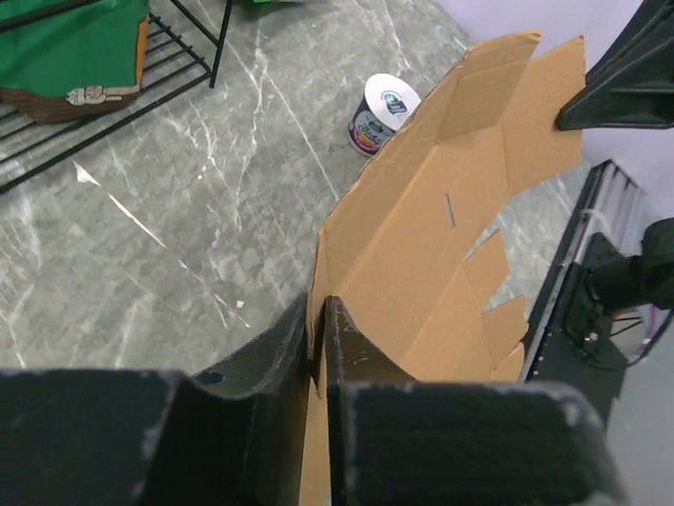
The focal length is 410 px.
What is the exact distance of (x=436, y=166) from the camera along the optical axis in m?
0.222

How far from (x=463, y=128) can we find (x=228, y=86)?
0.286m

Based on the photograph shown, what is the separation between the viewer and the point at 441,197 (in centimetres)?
23.3

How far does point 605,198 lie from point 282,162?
546mm

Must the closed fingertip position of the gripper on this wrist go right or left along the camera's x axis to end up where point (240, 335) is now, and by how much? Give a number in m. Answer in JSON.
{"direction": "left", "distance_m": 0.072}

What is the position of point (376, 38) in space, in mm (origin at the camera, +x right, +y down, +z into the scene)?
(55, -293, 554)

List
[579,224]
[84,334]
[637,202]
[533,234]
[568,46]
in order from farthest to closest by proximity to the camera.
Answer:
[637,202]
[579,224]
[533,234]
[84,334]
[568,46]

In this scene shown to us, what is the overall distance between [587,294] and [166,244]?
0.511 m

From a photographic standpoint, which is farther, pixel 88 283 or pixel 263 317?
pixel 263 317

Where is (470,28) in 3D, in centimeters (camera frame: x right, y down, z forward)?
(22.4, -37.7, 68.0)

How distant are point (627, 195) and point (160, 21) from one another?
0.742 metres

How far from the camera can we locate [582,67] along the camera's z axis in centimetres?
25.0

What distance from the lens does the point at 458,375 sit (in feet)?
1.033

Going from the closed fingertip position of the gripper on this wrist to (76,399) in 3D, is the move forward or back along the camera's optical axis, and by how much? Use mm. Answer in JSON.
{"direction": "back", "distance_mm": 117}

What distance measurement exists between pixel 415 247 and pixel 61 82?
26.9 cm

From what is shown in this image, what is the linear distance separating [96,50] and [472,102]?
9.79 inches

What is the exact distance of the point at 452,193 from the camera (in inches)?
9.53

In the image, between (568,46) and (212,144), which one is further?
(212,144)

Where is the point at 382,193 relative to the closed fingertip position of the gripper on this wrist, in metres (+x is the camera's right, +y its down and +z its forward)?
(0.027, -0.045, 0.034)

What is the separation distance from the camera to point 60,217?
309 mm

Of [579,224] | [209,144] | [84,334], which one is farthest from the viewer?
[579,224]

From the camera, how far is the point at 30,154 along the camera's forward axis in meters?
0.314

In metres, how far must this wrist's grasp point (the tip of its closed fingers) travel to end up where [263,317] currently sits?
0.211

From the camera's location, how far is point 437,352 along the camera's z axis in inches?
11.06

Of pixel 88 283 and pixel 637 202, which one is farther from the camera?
pixel 637 202

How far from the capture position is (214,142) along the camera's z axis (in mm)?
389

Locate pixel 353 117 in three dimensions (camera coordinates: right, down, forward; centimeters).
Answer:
(1.9, -14.9, 44.4)
